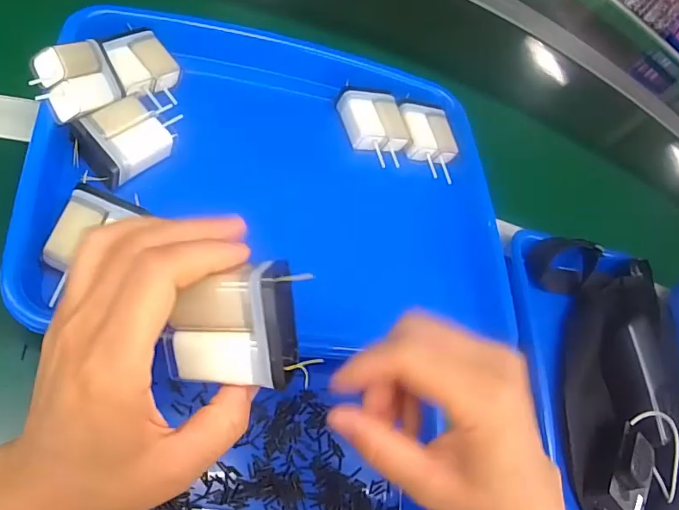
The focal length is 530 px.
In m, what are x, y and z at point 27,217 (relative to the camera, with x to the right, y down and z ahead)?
(-0.162, -0.022, 0.244)

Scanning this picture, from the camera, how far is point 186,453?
0.595ft

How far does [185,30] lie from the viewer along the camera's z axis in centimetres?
35.8

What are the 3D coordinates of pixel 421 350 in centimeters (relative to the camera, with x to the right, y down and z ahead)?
(3.3, 3.7, 20.5)

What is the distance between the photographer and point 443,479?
0.677 ft

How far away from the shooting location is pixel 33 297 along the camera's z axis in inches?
8.97

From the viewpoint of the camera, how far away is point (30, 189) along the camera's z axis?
0.249m

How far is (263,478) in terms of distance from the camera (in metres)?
0.297

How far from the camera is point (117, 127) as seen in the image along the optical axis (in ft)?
0.953

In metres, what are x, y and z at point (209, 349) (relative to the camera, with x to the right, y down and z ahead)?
(-0.050, 0.037, 0.200)

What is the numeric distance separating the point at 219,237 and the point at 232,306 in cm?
2.8

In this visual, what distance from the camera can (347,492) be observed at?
0.317m

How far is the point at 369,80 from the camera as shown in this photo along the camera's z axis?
0.423 meters

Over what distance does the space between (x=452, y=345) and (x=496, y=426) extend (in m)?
0.036
